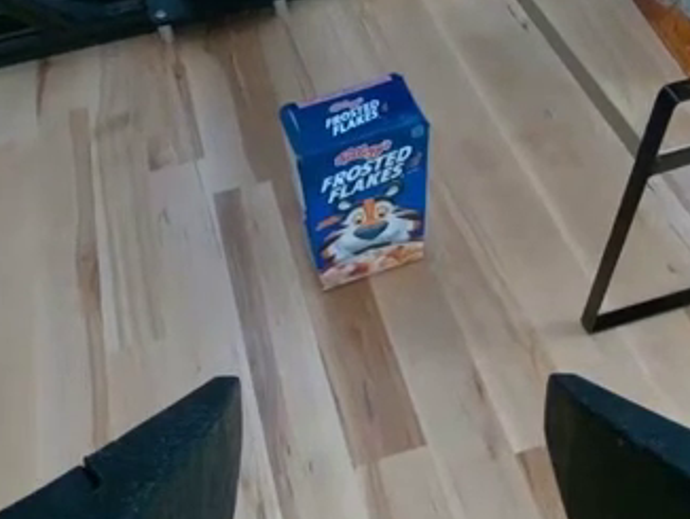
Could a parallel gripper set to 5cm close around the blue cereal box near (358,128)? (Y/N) N
